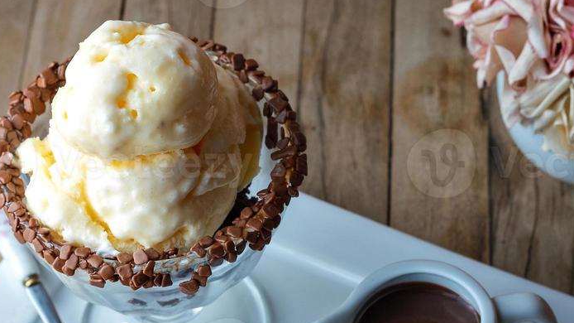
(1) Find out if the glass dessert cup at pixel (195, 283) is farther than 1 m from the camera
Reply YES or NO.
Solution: NO
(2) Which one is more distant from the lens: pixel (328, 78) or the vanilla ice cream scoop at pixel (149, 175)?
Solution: Pixel (328, 78) is farther.
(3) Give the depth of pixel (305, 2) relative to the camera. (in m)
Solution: 0.698 m, roughly.
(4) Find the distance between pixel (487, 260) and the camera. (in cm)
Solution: 62.1 cm, roughly.
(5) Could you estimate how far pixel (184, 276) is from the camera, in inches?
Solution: 21.0 in, roughly.
